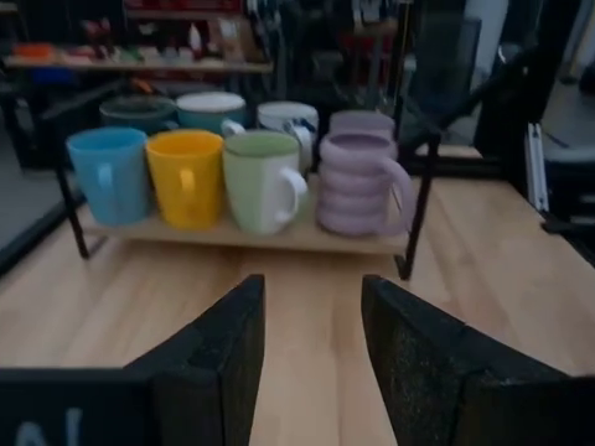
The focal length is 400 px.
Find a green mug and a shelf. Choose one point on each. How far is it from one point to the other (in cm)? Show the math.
Green mug: at (263, 180), depth ≈ 41.7 cm
Shelf: at (244, 236), depth ≈ 47.5 cm
Offset in the image plane ≈ 6.4 cm
Depth offset = 47.5 - 41.7 = 5.8 cm
Total distance = √(offset in the image plane² + depth offset²) = √(6.4² + 5.8²) = 8.6 cm
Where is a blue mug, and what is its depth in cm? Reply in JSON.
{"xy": [108, 174], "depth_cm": 43.1}
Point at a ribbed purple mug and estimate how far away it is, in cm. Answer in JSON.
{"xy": [356, 183], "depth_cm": 43.3}
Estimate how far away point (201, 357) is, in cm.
6.3
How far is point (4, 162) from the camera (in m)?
3.036
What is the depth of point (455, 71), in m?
3.165
